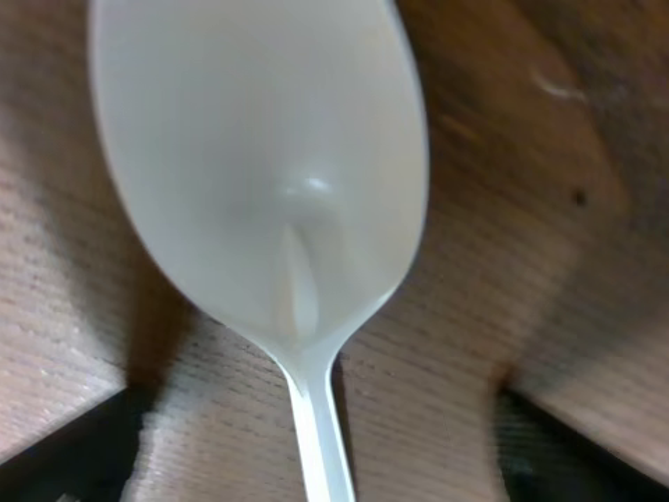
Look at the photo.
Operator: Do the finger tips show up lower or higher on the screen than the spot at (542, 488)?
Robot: Higher
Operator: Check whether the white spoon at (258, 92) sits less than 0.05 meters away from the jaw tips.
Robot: No
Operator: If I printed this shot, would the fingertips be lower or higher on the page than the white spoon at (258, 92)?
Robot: Lower
